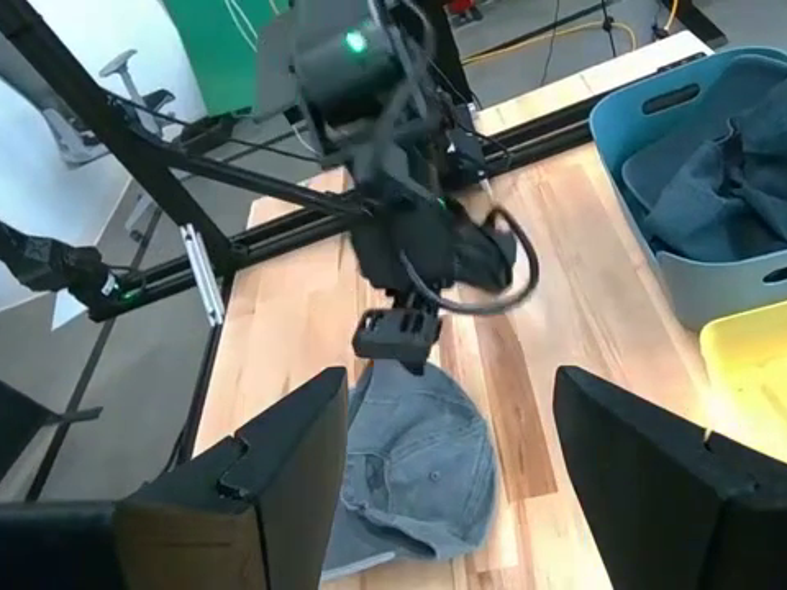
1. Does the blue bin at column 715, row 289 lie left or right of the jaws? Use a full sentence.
To bring the tool in line with the blue bin at column 715, row 289, nudge it right.
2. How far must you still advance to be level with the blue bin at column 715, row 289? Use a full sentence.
Counting only the direction the gripper points, the blue bin at column 715, row 289 is ahead of the jaw tips by 0.30 meters.
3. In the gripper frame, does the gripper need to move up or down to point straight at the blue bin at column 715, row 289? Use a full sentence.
In the gripper's frame, pointing straight at the blue bin at column 715, row 289 requires the gripper to move down.
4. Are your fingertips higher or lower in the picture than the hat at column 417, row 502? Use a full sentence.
In the picture, the fingertips appear higher than the hat at column 417, row 502.
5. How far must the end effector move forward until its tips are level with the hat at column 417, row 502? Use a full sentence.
The approach depth from the fingertips to the hat at column 417, row 502 is about 0.28 meters.
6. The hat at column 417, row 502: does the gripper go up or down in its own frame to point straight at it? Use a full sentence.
In the gripper's own frame, pointing straight at the hat at column 417, row 502 requires the gripper to move down.
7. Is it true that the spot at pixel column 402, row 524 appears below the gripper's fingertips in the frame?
Yes.
